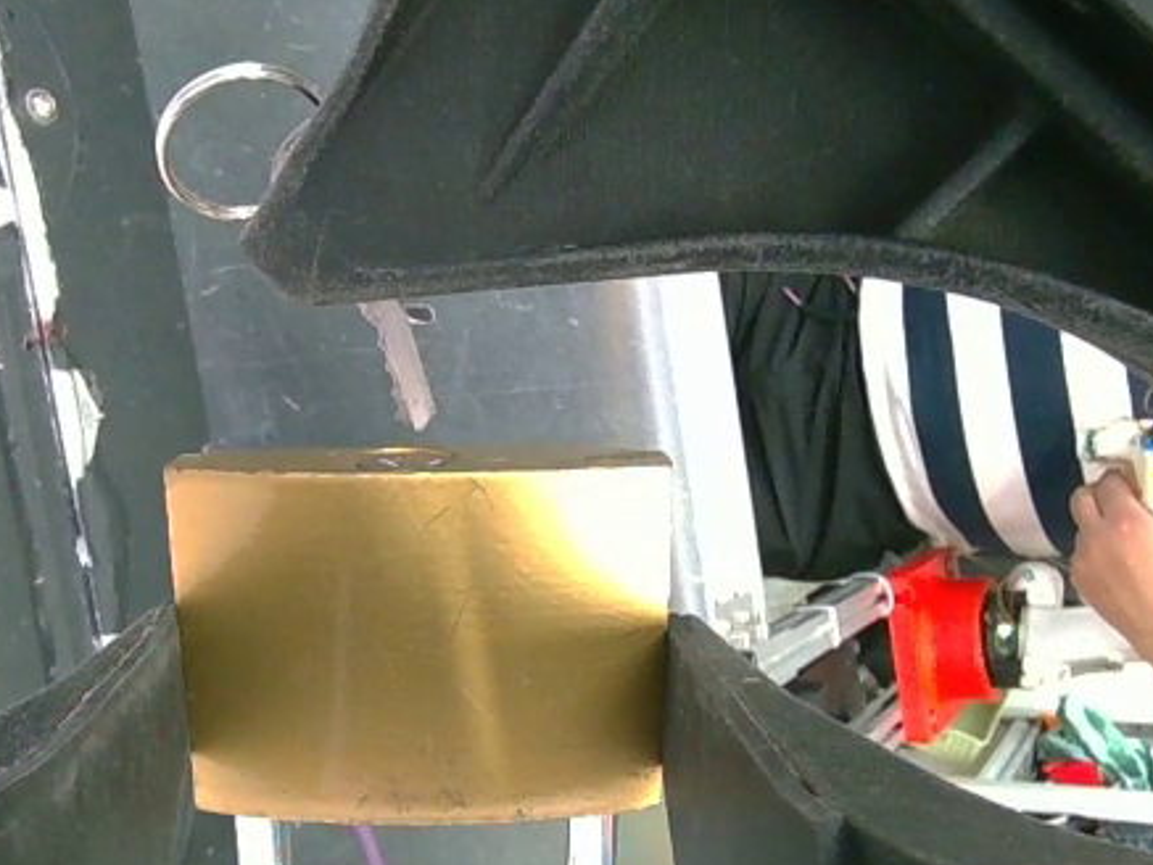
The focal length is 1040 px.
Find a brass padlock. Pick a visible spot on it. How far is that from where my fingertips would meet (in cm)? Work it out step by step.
Where the fingertips would meet: pixel (435, 641), depth ≈ 14.9 cm
Brass padlock: pixel (423, 631), depth ≈ 13.3 cm
Forward = object depth - fingertip depth = 13.3 - 14.9 = -1.6 cm
Right of the fingertips ≈ -0.1 cm
Down from the fingertips ≈ -0.3 cm
Straight-line distance = √(forward² + right² + down²) = √((-1.6)² + (-0.1)² + (-0.3)²) = 1.6 cm
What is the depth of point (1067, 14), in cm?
8.5
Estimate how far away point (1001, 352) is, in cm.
88.2
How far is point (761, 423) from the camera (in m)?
0.981
